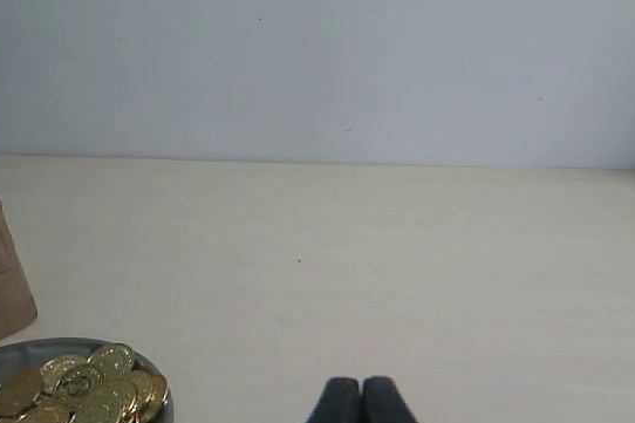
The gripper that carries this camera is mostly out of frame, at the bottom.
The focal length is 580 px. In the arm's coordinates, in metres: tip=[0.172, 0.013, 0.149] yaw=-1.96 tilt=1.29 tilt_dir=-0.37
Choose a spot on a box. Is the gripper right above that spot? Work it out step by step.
Box: at (8, 299)
Spot straight below the gripper: below the image
Gap right in the image: about -0.262 m
Gap up in the image: about 0.247 m
Image right, in the arm's axes = (cos(yaw), sin(yaw)) = (cos(-1.96), sin(-1.96)) = (-0.379, -0.925)
Image up, in the arm's axes = (-sin(yaw), cos(yaw)) = (0.925, -0.379)
Move = gap right * image right + gap up * image up = -0.262 * (-0.379, -0.925) + 0.247 * (0.925, -0.379) = (0.328, 0.149) m
New position = tip + move = (0.172, 0.013) + (0.328, 0.149) = (0.500, 0.162) m
Length of the move = sqrt(0.328^2 + 0.149^2) = 0.360 m
Lined up (within 0.02 m)? 0.360 >= 0.02, so no
